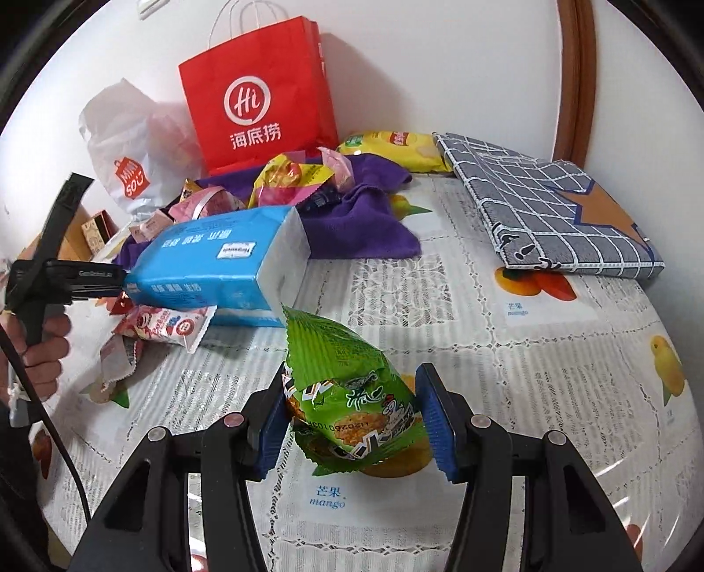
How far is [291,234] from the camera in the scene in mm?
191

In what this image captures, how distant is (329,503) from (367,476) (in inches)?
0.93

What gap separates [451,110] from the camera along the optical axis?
379mm

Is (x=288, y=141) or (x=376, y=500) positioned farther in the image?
(x=288, y=141)

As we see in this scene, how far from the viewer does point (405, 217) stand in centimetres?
27.3

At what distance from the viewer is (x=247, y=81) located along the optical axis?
10.98 inches

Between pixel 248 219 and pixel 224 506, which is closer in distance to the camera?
pixel 224 506

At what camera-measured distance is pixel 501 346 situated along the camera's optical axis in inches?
6.19

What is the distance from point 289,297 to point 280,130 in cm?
30.1

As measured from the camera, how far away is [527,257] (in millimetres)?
185

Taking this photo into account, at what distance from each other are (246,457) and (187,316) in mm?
140

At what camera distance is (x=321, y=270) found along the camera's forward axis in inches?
9.05

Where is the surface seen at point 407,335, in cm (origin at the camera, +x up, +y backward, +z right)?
(-2.3, -17.4, 3.2)

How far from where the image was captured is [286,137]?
34.6cm

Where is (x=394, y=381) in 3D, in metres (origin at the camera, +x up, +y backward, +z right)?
(-0.030, -0.095, 0.013)

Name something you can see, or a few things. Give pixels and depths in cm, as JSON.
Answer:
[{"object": "green snack bag", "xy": [346, 397], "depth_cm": 8.5}, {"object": "red paper bag", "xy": [256, 96], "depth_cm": 29.9}, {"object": "blue tissue pack", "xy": [216, 264], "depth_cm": 15.8}, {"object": "grey checked pouch", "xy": [546, 210], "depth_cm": 24.2}, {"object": "pink-red wrapper", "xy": [163, 325], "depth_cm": 16.0}]

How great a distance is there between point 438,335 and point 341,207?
0.184 meters

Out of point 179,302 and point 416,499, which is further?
point 179,302
